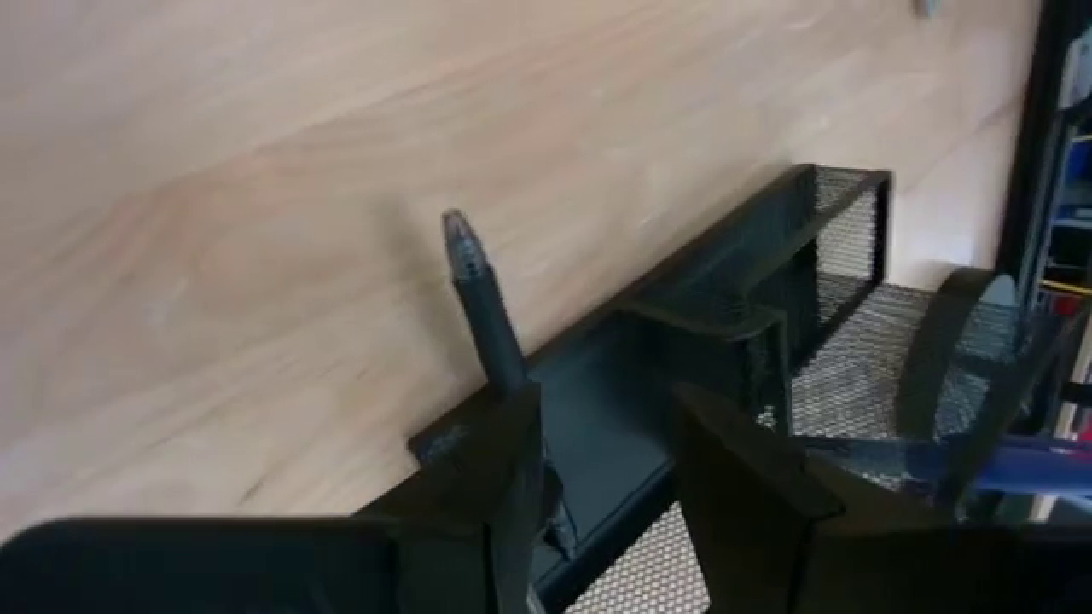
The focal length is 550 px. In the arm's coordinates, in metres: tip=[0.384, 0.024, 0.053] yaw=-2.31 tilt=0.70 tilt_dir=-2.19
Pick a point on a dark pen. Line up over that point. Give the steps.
Dark pen: at (483, 307)
Going straight down, the gripper lands at: (476, 344)
Gap right in the picture ≈ 0.001 m
Gap up in the picture ≈ 0.011 m
Picture right, in the arm's axes = (cos(yaw), sin(yaw)) = (cos(-2.31), sin(-2.31)) = (-0.674, -0.739)
Picture up, in the arm's axes = (-sin(yaw), cos(yaw)) = (0.739, -0.674)
Move = gap right · picture right + gap up · picture up = 0.001 · (-0.674, -0.739) + 0.011 · (0.739, -0.674) = (0.007, -0.008) m
Goal = tip + move = (0.384, 0.024) + (0.007, -0.008) = (0.391, 0.016) m
Distance to move = √(0.007² + (-0.008)²) = 0.011 m
Already lined up (within 0.02 m)? 0.011 < 0.02, so yes
